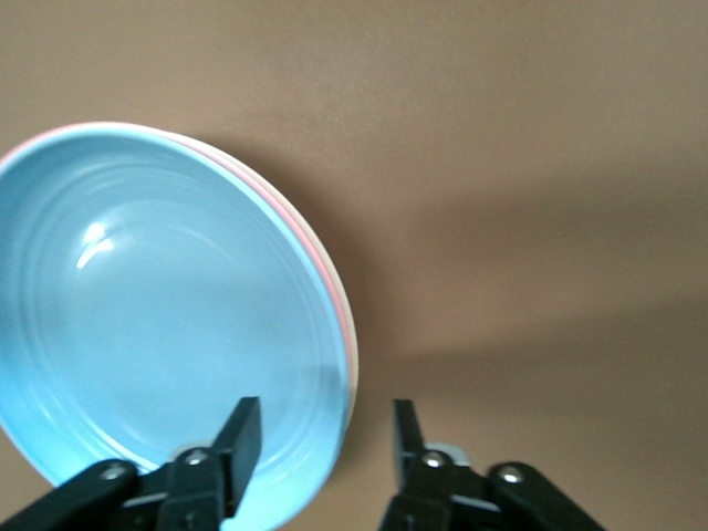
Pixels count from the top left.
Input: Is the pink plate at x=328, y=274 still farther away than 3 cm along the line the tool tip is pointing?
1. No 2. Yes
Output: 1. No
